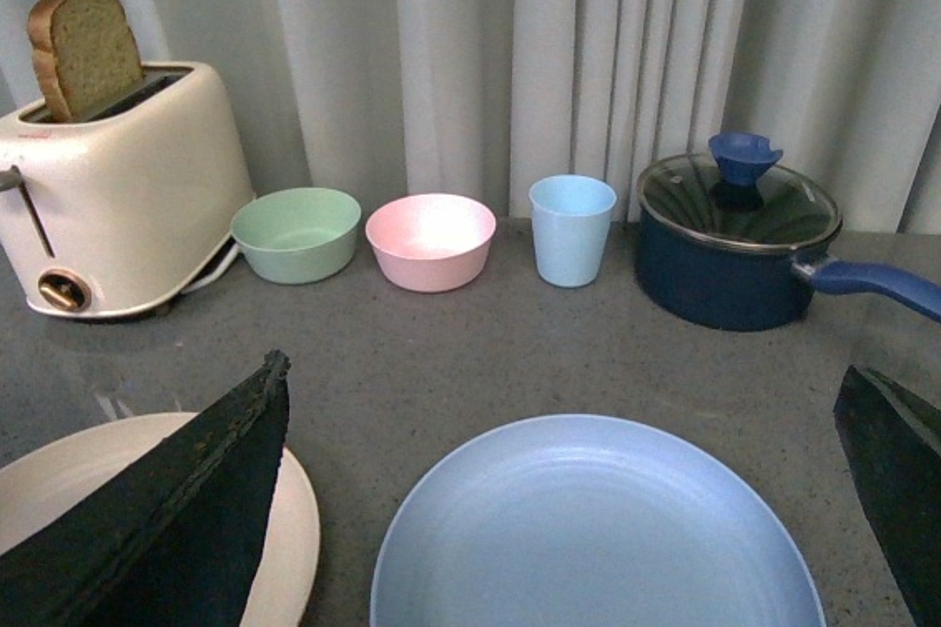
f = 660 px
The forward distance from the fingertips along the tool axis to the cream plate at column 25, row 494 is 17.6 centimeters.
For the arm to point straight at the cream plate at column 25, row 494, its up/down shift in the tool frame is 24.9 centimeters down.
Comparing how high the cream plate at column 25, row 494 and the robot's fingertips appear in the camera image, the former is lower.
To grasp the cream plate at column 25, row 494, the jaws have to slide left.
